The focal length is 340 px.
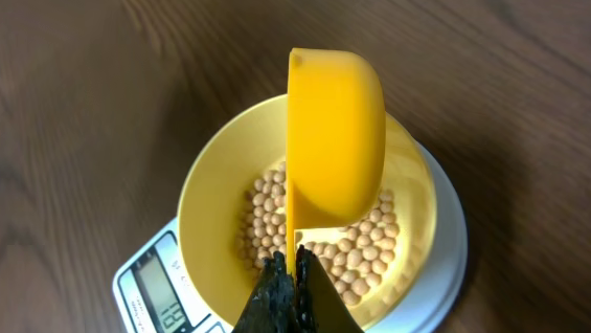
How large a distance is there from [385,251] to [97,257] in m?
0.23

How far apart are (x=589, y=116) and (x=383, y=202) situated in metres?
0.16

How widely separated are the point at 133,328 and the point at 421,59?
0.945 ft

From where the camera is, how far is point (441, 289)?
0.548 ft

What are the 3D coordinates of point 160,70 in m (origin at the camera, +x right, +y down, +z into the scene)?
(-0.143, -0.101, 0.353)

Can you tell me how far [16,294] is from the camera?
0.27 metres

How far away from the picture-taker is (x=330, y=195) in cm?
9.7

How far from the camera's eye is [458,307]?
0.633ft

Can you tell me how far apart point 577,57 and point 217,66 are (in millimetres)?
289

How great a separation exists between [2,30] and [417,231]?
65.4cm

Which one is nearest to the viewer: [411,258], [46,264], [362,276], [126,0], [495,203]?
[411,258]

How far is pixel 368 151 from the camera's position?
9.9 centimetres

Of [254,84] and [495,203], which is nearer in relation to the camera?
[495,203]

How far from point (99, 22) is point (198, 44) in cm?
17.8

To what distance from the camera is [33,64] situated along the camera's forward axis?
0.43m

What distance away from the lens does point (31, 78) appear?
1.362 ft

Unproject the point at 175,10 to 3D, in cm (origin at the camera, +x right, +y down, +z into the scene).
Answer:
(-14.3, -18.5, 39.6)

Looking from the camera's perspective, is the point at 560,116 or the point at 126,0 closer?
the point at 560,116

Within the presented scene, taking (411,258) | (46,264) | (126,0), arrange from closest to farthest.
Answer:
1. (411,258)
2. (46,264)
3. (126,0)

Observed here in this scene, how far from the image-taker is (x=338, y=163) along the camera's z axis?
0.10 metres

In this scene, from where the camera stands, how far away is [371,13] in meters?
0.31

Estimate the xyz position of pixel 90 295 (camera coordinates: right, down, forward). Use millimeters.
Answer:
(-159, 100, 256)

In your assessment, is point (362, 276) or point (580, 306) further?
point (580, 306)
